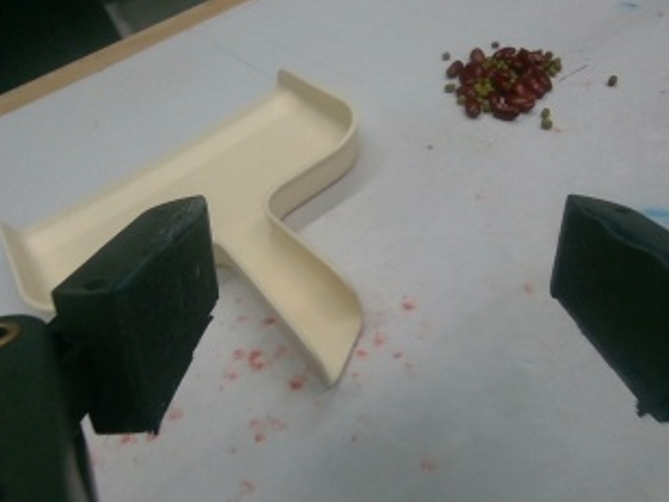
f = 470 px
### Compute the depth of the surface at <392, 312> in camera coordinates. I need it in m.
0.180 m.

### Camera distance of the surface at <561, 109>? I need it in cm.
23.8 cm.

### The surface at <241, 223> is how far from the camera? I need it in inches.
9.1 in.

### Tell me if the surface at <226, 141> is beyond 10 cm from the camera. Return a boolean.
True

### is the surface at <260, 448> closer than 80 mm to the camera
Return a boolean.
False

